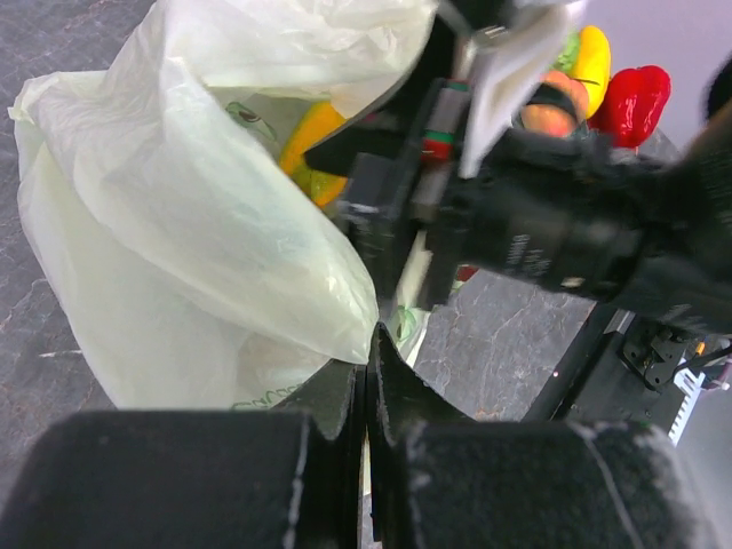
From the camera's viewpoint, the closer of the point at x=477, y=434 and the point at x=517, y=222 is the point at x=477, y=434.
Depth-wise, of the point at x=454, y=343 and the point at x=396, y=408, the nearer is the point at x=396, y=408.
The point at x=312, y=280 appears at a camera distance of 11.2 centimeters.
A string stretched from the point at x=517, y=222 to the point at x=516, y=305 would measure 34.4 centimeters.
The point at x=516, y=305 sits 47.7 centimeters from the camera.
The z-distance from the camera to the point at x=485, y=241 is 16.0 centimeters.
